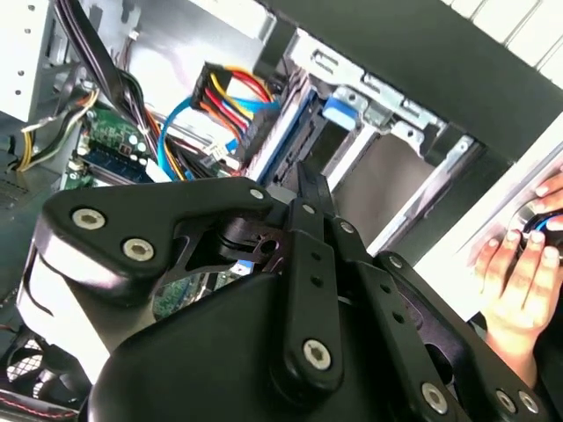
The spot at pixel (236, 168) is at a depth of 29.7cm.
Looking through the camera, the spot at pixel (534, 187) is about 36.5cm away.
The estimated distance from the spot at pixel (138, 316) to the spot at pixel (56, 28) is 31.2cm.
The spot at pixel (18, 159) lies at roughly 34.7cm from the camera.
